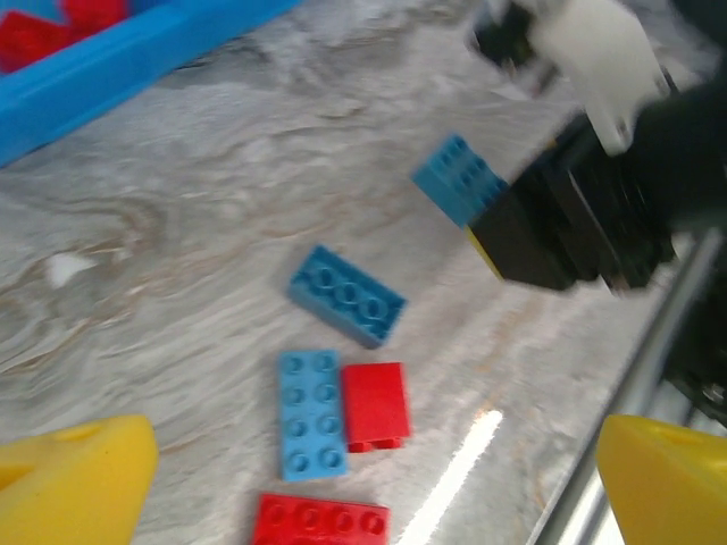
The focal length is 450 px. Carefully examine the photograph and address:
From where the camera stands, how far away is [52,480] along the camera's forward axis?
0.066 m

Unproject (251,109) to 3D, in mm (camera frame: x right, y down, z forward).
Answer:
(-81, -114, 308)

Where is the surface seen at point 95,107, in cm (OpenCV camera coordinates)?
(-15.3, -9.3, 24.7)

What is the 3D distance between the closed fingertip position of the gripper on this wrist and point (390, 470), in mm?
170

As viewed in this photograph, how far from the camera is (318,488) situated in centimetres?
23.2

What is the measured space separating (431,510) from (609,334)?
0.183 metres

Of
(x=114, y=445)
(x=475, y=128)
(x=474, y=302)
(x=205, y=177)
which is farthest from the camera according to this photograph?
(x=475, y=128)

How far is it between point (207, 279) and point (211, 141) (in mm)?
97

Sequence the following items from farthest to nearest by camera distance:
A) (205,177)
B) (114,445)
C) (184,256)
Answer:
(205,177) → (184,256) → (114,445)

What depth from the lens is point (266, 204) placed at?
28.4cm

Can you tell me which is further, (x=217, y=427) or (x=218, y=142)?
(x=218, y=142)

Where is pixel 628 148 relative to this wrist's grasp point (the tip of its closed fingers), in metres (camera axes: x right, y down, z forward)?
(0.096, -0.082, 0.072)

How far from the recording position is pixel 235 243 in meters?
0.269

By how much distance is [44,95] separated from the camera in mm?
218

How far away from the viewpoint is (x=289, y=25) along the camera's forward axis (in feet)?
1.136

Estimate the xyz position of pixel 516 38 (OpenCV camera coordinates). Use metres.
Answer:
(0.055, -0.089, 0.166)

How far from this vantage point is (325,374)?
236 mm

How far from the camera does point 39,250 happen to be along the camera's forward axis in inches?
9.33

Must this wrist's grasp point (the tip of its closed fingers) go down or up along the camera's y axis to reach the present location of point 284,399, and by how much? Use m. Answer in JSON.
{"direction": "down", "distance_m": 0.029}

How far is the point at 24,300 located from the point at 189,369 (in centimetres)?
9.0

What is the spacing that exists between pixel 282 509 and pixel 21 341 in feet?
0.505

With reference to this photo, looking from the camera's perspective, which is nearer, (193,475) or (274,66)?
(193,475)

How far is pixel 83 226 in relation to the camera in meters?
0.248

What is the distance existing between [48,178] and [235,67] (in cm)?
14.4

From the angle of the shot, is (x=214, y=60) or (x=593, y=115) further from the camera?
(x=214, y=60)

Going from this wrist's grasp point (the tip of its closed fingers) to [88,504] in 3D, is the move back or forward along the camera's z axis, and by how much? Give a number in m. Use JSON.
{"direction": "back", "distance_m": 0.020}

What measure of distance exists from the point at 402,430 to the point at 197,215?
0.566ft
